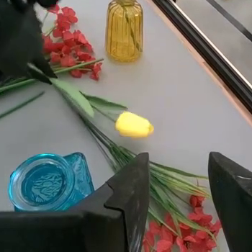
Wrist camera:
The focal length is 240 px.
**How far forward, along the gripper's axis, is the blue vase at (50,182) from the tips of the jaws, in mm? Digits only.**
55

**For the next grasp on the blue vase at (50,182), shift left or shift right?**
left

